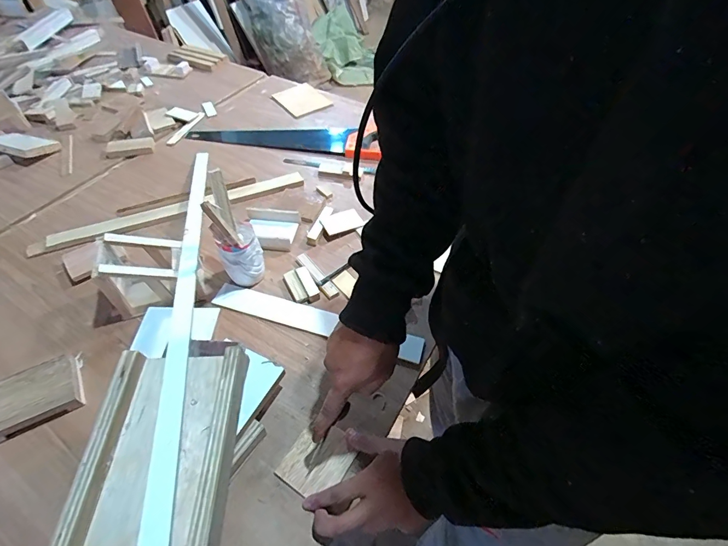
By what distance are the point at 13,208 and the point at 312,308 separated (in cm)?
64.8

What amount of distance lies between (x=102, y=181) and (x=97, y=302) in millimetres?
340

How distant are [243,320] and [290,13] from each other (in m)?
2.550

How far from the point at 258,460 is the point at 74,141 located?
2.881ft

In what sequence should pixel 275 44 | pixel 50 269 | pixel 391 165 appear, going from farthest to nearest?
pixel 275 44
pixel 50 269
pixel 391 165

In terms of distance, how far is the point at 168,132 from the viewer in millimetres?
933

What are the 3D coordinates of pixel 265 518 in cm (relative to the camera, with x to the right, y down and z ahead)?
(-11.3, 28.2, 44.7)

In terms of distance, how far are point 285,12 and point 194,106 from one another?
6.145 ft

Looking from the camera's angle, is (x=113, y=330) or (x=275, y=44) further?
(x=275, y=44)

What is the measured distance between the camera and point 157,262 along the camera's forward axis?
0.713 metres

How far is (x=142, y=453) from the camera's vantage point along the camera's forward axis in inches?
15.42

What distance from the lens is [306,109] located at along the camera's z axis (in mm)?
1025

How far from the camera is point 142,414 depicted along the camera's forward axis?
0.418 m

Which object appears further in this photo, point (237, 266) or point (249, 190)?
point (249, 190)

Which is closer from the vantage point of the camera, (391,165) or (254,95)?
(391,165)

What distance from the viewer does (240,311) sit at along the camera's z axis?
2.006 feet

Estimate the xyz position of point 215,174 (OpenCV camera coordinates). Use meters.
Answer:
(-0.211, -0.141, 0.555)

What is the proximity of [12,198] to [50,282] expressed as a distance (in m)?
0.274

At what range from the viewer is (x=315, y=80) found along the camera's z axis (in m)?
2.605

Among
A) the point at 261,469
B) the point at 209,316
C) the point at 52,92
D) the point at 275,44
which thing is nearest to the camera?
the point at 261,469

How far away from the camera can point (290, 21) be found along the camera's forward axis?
2469 mm

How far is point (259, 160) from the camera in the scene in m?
0.857

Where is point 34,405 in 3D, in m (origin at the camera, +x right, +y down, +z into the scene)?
(-0.424, 0.171, 0.500)
